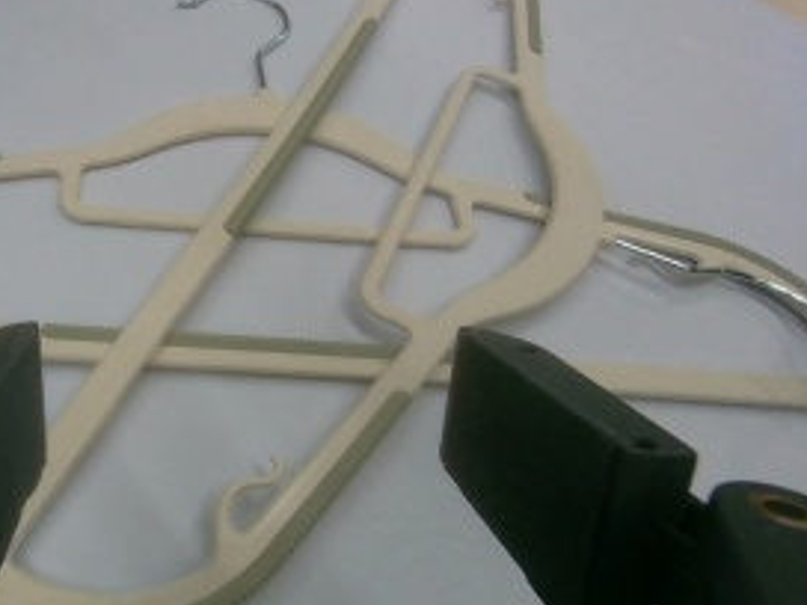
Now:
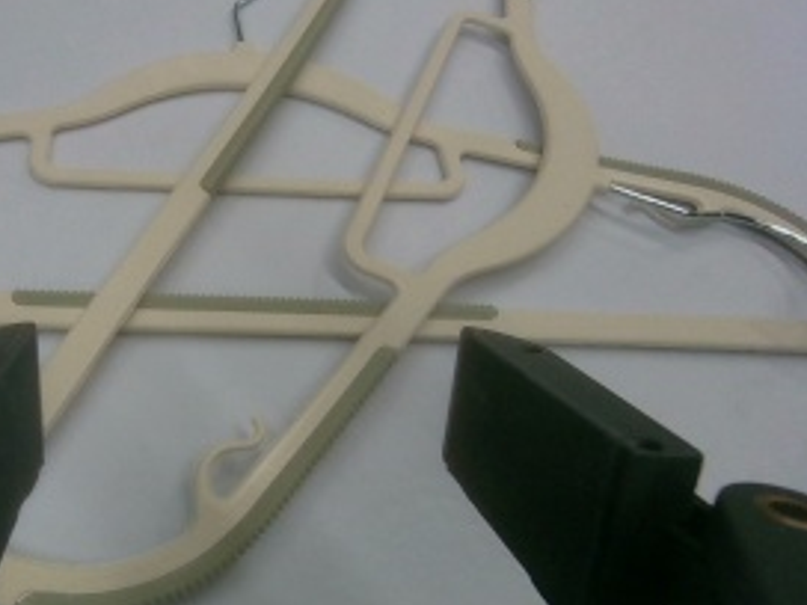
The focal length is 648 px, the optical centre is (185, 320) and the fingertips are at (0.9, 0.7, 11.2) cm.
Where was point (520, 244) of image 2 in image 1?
[529, 293]
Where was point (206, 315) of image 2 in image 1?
[228, 354]
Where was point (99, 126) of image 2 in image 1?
[126, 165]
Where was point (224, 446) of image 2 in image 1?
[243, 482]
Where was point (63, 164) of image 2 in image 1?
[92, 202]
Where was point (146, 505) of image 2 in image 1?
[168, 538]
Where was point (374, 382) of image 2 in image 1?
[388, 423]
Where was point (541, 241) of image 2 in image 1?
[549, 291]
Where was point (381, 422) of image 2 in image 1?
[394, 463]
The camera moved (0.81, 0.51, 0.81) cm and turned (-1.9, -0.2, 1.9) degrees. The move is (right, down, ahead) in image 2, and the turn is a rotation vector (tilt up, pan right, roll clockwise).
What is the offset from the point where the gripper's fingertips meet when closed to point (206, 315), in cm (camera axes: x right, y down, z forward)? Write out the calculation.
In image 1: (228, 354)
Lens distortion: small
With the camera's turn undone = (228, 354) rotated by (1.9, 0.2, -1.9) degrees = (231, 331)
Disparity in x = 231 - 206 = 25 px
Pixels from centre = 231 - 185 = 46 px
Depth = (focal length * move right - pixels from centre * move ahead) / disparity = (648 * 0.81 - 46 * 0.81) / 25 = (524.88 - 37.26) / 25 = 487.62 / 25 = 19.5 cm
Right of the camera = (x - centre x) * depth / focal length = (206 - 185) * 19.5 / 648 = 0.6 cm
Down from the camera = (y - centre y) * depth / focal length = (315 - 320) * 19.5 / 648 = -0.2 cm
Offset = (right, down, depth) - fingertips = (0.6, -0.2, 19.5) - (0.9, 0.7, 11.2) = (-0.3, -0.9, 8.3) cm
Would the fingertips close on that exact spot? no
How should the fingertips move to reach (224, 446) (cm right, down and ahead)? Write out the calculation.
In image 1: (243, 482)
Lens distortion: small
With the camera's turn undone = (243, 482) rotated by (1.9, 0.2, -1.9) degrees = (250, 457)
Disparity in x = 250 - 224 = 26 px
Pixels from centre = 250 - 185 = 65 px
Depth = (focal length * move right - pixels from centre * move ahead) / disparity = (648 * 0.81 - 65 * 0.81) / 26 = (524.88 - 52.65) / 26 = 472.23 / 26 = 18.2 cm
Right of the camera = (x - centre x) * depth / focal length = (224 - 185) * 18.2 / 648 = 1.1 cm
Down from the camera = (y - centre y) * depth / focal length = (446 - 320) * 18.2 / 648 = 3.5 cm
Offset = (right, down, depth) - fingertips = (1.1, 3.5, 18.2) - (0.9, 0.7, 11.2) = (0.2, 2.8, 7.0) cm
Would the fingertips close on that exact spot? no
